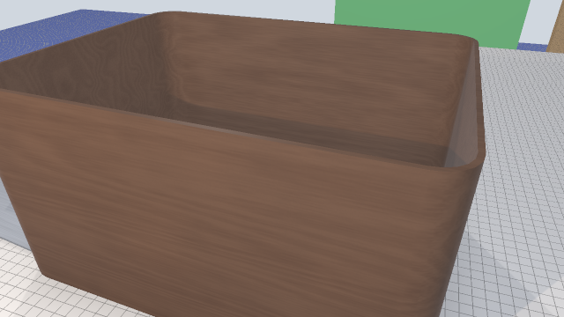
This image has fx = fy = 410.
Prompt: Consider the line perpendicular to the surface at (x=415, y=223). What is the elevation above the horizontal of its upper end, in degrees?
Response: 0 deg.

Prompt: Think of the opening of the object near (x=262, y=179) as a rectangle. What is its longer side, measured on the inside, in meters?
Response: 0.282 m.

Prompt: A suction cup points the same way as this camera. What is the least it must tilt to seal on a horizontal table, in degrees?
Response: 59 deg.

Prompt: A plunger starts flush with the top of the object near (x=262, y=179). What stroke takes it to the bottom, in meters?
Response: 0.148 m.

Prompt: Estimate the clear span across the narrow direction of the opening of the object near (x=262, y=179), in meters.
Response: 0.209 m.

